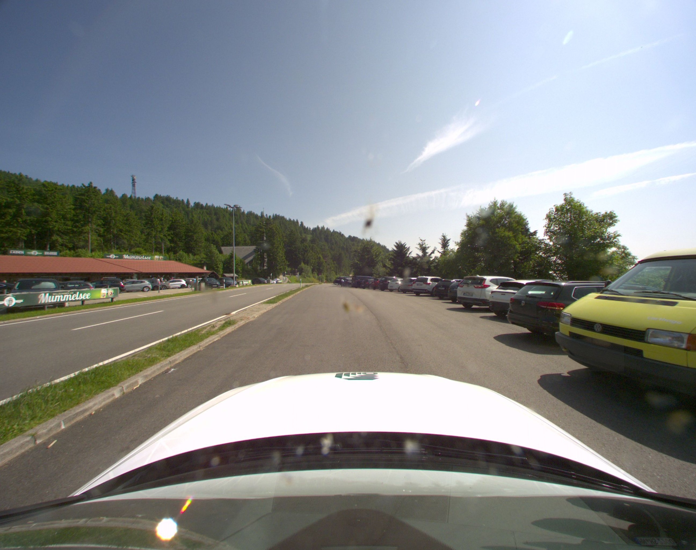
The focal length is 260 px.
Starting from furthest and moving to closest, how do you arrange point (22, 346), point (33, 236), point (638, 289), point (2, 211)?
point (33, 236), point (2, 211), point (22, 346), point (638, 289)

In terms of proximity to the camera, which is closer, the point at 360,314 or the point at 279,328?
the point at 279,328

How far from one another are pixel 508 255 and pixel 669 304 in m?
23.9

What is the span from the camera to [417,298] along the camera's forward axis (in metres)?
18.2

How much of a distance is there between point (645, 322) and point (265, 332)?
708cm

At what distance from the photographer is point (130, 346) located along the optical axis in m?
5.68

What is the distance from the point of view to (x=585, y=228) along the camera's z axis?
2015 cm

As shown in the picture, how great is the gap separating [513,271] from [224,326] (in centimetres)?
2514

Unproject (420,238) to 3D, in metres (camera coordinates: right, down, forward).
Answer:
(11.18, -5.78, 43.27)

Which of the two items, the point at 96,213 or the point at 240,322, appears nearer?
the point at 240,322

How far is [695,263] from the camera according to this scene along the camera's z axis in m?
4.03

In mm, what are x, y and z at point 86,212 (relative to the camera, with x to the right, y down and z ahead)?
(-71083, -16192, 69565)

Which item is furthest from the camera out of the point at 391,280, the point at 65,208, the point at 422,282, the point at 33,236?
the point at 33,236

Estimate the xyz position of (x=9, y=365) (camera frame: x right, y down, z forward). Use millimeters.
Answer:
(-6003, 1580, 4555)

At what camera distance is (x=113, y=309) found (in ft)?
42.2

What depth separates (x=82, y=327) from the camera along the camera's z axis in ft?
26.3

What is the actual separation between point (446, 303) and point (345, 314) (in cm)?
754

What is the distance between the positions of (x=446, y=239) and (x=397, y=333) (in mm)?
36708

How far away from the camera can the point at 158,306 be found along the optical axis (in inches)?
534

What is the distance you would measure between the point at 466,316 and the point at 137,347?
975cm

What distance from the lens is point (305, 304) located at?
14.3m

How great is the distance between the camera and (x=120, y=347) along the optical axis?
549cm

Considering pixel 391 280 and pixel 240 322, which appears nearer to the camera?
pixel 240 322
